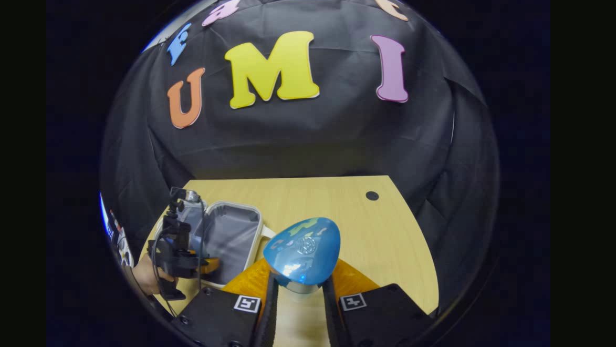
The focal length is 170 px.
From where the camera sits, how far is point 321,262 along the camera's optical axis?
8.4 centimetres

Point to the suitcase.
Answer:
(225, 234)

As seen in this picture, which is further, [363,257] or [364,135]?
[364,135]

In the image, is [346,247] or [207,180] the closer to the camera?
[346,247]

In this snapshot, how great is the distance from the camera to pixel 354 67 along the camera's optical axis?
1.720 ft

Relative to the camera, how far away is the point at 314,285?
0.08 m

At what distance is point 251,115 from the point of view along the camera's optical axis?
2.111 feet

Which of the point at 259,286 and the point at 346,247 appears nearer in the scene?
the point at 259,286

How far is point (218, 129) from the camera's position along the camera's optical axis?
663 millimetres

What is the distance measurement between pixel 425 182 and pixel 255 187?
2.989 ft

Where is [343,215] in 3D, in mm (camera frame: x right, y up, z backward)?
(122, -155, -554)

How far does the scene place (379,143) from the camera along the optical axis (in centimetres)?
70.3

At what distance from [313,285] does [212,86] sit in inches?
31.75

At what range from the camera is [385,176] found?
2.487 feet

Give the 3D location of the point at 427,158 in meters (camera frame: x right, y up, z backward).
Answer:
(0.617, 0.108, -0.740)

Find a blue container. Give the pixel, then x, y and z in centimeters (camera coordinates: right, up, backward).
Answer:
(303,255), at (-0.2, -5.1, -8.6)

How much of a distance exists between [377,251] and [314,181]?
0.42 metres

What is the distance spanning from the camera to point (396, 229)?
0.48m

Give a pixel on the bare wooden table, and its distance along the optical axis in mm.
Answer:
(382, 240), 447 mm

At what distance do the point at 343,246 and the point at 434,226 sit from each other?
903 mm
